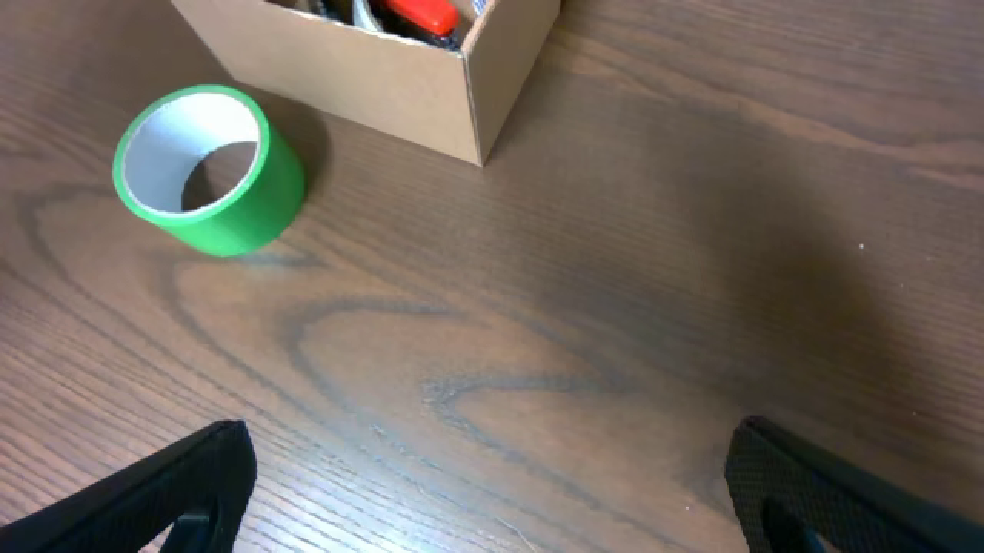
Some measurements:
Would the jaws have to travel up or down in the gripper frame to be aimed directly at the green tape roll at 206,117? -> Up
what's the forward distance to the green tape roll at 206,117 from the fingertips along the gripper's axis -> About 24.3 cm
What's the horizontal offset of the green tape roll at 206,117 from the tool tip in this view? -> 17.4 cm left
